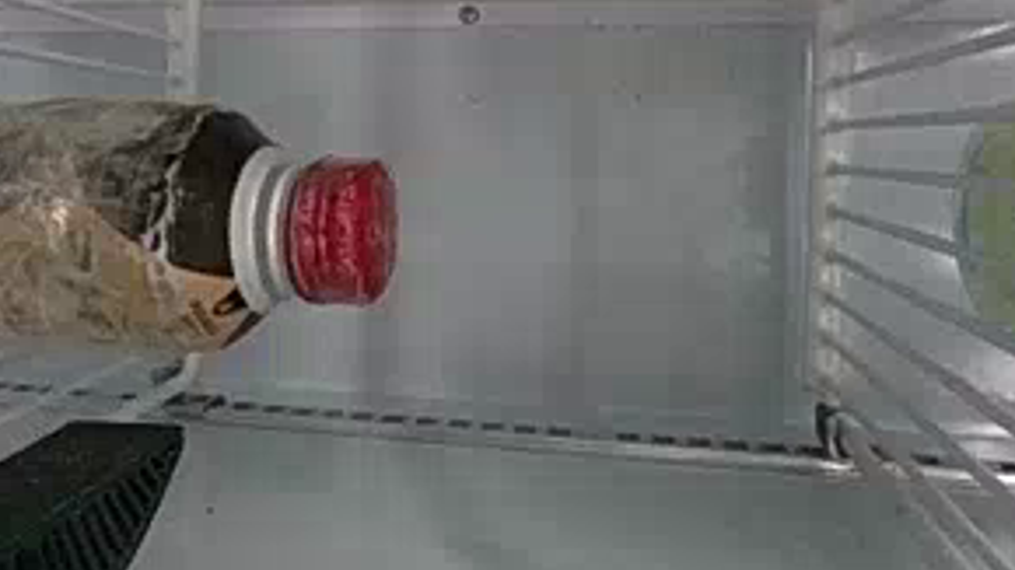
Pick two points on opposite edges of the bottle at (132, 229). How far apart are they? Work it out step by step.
Physical size ~ 6.1 cm
Edges: (128, 339), (138, 102)
Size in pixels = sqrt((138 - 128)**2 + (339 - 102)**2) = 237 px
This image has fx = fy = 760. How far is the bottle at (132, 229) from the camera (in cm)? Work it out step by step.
Depth = focal length * physical size / size in pixels = 760 * 6.1 / 237 = 19.6 cm
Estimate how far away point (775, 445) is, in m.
0.298
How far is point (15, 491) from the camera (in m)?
0.129
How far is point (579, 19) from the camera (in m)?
0.334
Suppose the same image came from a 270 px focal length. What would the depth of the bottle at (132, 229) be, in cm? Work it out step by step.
Depth = focal length * physical size / size in pixels = 270 * 6.1 / 237 = 6.9 cm
